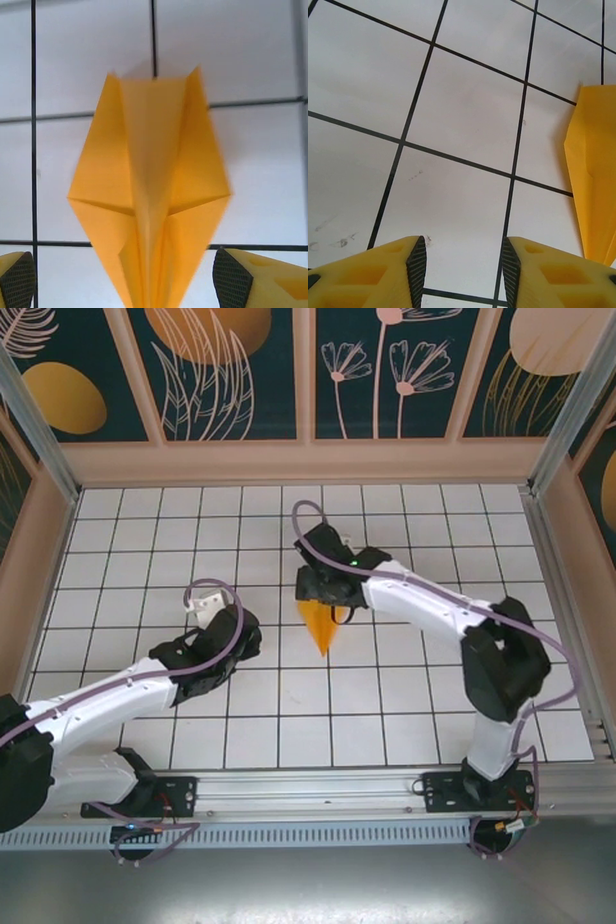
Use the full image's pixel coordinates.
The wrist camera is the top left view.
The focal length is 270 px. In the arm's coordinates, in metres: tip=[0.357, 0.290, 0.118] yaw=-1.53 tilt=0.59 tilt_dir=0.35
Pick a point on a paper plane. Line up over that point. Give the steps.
Paper plane: at (148, 197)
Spot straight below the gripper: (149, 229)
Error right in the picture ≈ 0.000 m
Error up in the picture ≈ 0.021 m
Picture right, in the arm's axes = (cos(yaw), sin(yaw)) = (cos(-1.53), sin(-1.53)) = (0.041, -0.999)
Picture up, in the arm's axes = (-sin(yaw), cos(yaw)) = (0.999, 0.041)
Move = error right · picture right + error up · picture up = 0.000 · (0.041, -0.999) + 0.021 · (0.999, 0.041) = (0.021, 0.001) m
New position = tip + move = (0.357, 0.290) + (0.021, 0.001) = (0.378, 0.291) m
Length of the move = √(0.021² + 0.001²) = 0.021 m
Lined up before moving (within 0.02 m)? 0.021 ≥ 0.02, so no
